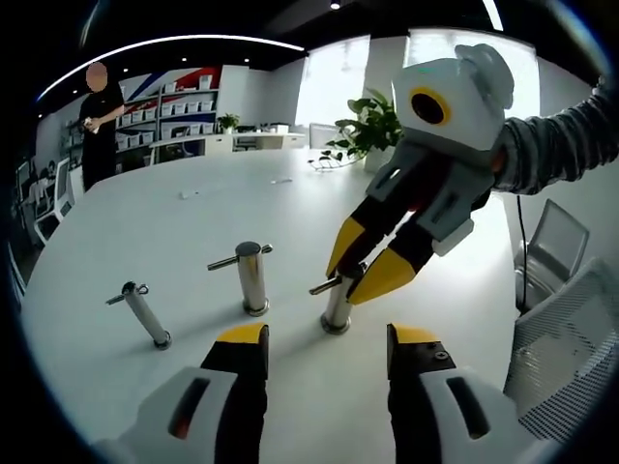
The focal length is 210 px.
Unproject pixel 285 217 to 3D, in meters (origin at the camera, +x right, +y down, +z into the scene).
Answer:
(-0.063, -0.032, 0.342)

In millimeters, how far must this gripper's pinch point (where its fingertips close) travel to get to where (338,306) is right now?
36

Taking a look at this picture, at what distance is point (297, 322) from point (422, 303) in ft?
0.45

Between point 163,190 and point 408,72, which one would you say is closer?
point 408,72

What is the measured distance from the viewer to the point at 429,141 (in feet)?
0.40

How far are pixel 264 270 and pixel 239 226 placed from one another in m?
0.11

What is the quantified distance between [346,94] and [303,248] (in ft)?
11.53

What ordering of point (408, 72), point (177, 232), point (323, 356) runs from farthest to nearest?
1. point (177, 232)
2. point (323, 356)
3. point (408, 72)

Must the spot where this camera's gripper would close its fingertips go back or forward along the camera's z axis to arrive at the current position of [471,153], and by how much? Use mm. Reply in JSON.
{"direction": "back", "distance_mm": 19}

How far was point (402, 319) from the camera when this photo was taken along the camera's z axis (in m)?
0.18

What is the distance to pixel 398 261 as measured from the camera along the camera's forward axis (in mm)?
122

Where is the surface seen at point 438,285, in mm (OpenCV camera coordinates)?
(151, 64, 231)

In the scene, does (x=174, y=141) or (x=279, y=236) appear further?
(x=174, y=141)

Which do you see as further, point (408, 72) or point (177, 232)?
point (177, 232)

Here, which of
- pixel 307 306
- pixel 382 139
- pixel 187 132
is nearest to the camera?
pixel 307 306

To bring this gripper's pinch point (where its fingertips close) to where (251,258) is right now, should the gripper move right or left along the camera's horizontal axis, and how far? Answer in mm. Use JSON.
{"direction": "left", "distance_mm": 53}

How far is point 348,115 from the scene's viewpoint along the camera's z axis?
2919mm

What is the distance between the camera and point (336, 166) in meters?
0.78

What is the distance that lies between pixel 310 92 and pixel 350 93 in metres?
1.10

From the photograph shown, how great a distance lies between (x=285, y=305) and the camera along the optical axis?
182 mm

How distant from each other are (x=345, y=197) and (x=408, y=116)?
13.97 inches

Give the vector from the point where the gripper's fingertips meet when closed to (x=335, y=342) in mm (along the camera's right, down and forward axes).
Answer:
(7, 30, 38)

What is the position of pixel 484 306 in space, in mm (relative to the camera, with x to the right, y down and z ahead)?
(214, 94, 198)

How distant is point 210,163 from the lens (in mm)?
660

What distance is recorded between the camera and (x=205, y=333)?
0.453 feet

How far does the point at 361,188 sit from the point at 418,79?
1.561 feet

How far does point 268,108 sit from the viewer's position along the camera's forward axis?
4.57 meters
